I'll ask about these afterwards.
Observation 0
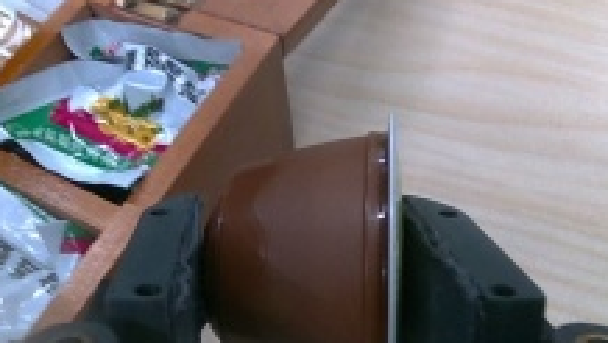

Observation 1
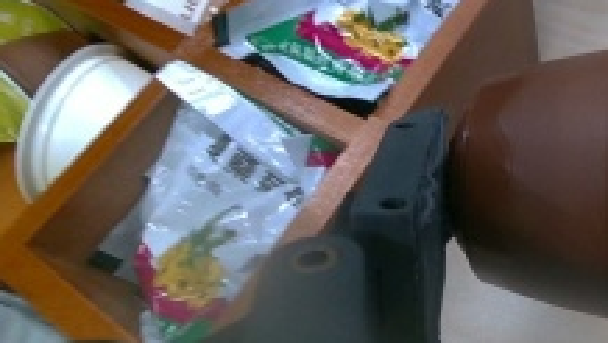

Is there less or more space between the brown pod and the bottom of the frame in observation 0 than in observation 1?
less
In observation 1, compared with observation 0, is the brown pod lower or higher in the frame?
higher
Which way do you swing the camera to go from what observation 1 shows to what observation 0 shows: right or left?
right
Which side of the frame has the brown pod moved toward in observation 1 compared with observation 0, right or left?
right
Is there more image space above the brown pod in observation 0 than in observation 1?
yes
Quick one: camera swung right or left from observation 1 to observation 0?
right
